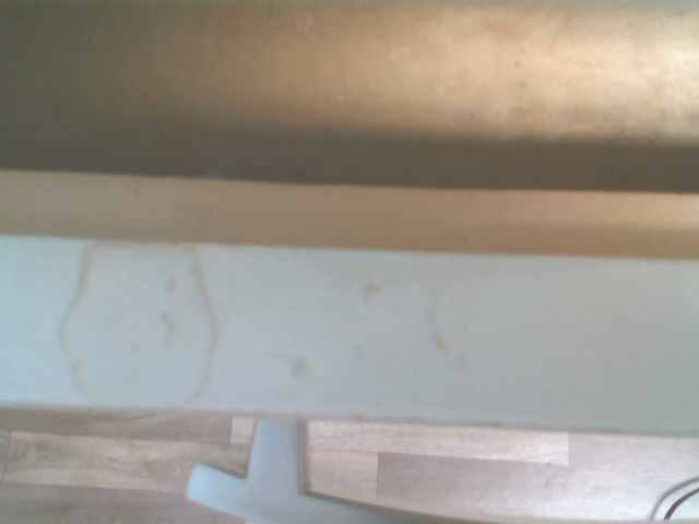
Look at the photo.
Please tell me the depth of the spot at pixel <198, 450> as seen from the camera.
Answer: 890mm.
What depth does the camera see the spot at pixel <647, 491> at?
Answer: 863mm.
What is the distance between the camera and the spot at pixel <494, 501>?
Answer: 868mm.
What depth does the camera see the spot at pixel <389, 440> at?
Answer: 884mm.
